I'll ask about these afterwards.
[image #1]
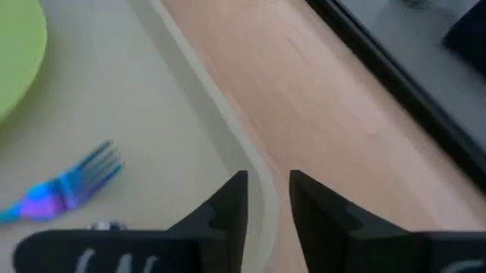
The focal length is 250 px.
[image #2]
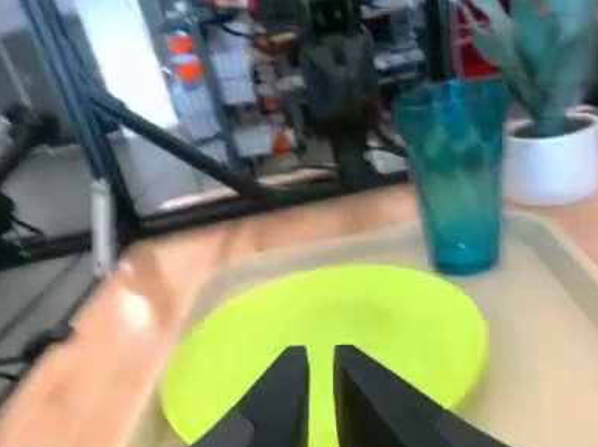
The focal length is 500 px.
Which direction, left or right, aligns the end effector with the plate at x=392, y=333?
right
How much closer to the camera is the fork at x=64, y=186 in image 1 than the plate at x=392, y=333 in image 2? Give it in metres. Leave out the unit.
0.235
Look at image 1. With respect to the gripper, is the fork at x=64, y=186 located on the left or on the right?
left
